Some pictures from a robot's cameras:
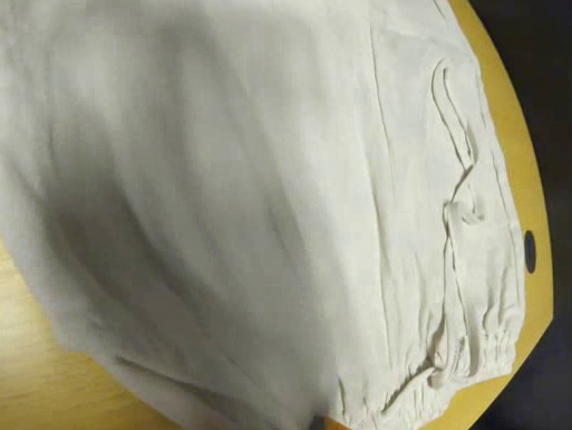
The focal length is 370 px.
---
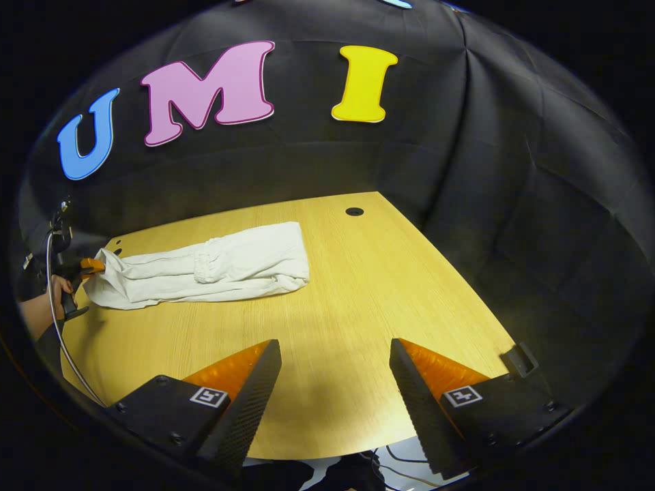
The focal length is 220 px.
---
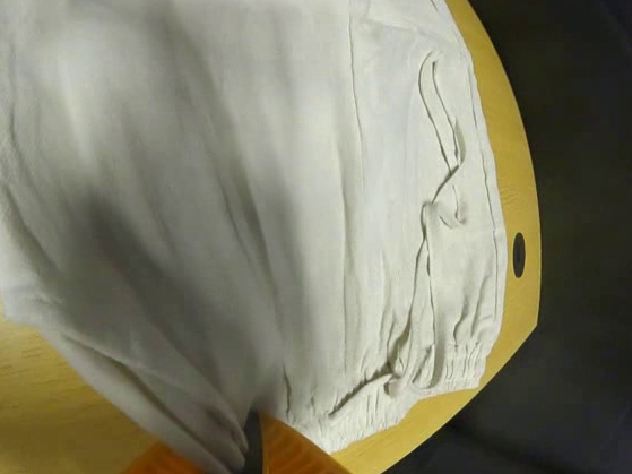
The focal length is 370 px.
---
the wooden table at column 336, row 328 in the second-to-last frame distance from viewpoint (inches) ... 13.5
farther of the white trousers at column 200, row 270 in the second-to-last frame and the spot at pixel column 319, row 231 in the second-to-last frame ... spot at pixel column 319, row 231 in the second-to-last frame
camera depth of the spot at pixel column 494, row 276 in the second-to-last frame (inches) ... 25.5
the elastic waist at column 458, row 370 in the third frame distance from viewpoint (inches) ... 9.8
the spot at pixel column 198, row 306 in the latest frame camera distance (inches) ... 4.9
